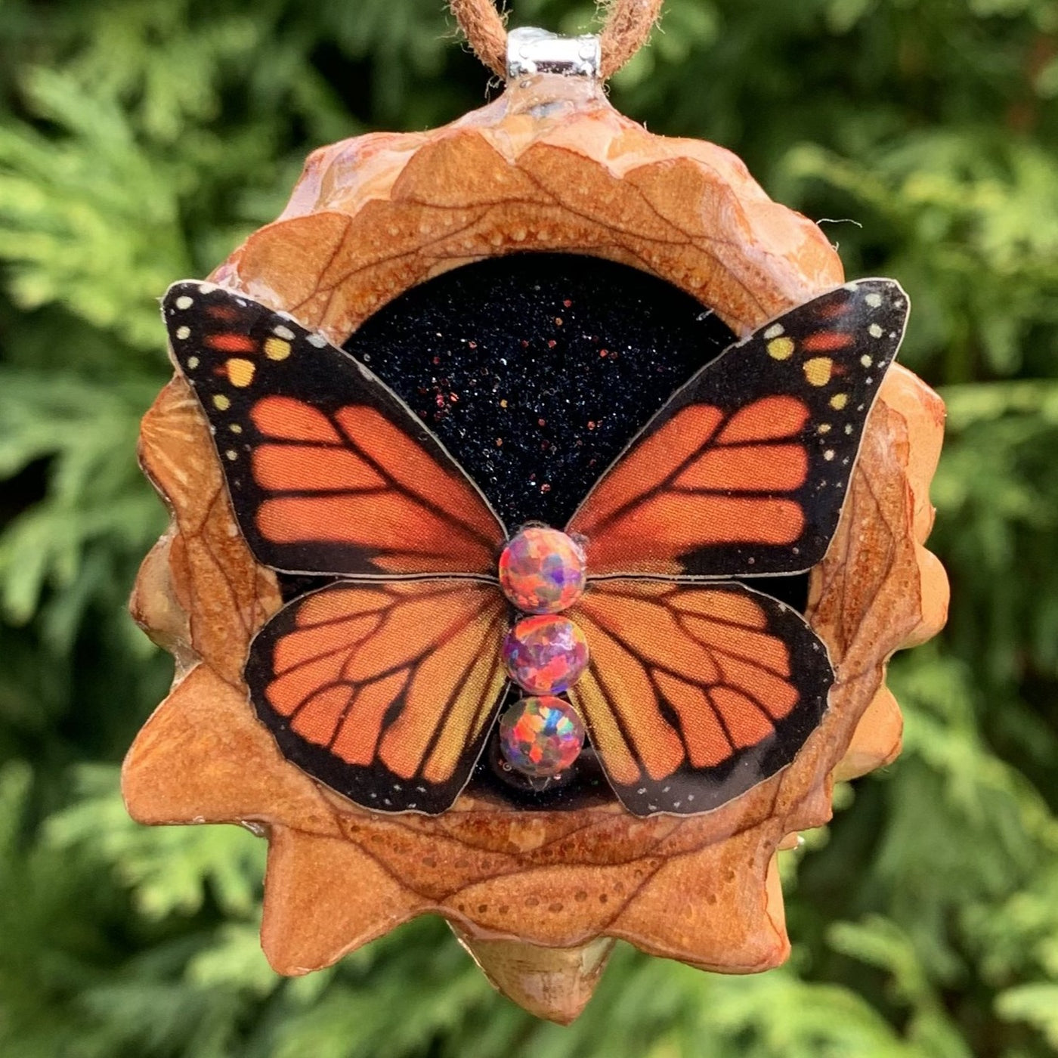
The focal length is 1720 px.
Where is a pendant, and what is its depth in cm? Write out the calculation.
Pixel: (531, 542)
Endpoints: (479, 964), (590, 38)
Size in the image = √((590 − 479)² + (964 − 38)²) = 933 px
Real size ≈ 4.9 cm
Distance = focal length × real size / size in the image = 1720 × 4.9 / 933 = 9.0 cm
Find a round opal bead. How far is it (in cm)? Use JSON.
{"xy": [542, 570], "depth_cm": 8.7}
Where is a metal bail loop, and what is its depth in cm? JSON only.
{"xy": [552, 54], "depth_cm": 9.4}
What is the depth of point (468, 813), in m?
0.093
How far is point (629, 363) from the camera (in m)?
0.092
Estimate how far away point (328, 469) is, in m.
0.087
